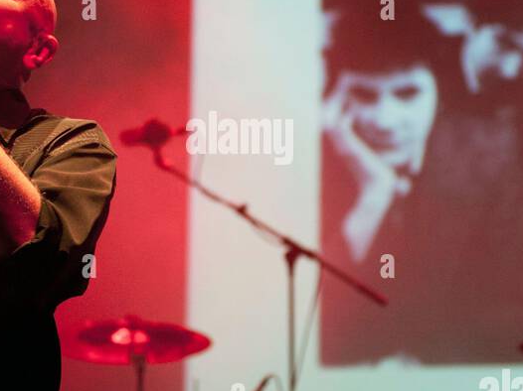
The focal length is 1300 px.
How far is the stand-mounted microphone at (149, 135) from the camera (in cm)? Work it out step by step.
Edge pixels: (119, 138), (188, 131)
Physical size across the line of sight ≈ 23.0 cm
Size in the image = sqrt((188 - 119)^2 + (138 - 131)^2) = 69 px
Distance from the camera = focal length * physical size / size in the image = 1300 * 23.0 / 69 = 433.3 cm
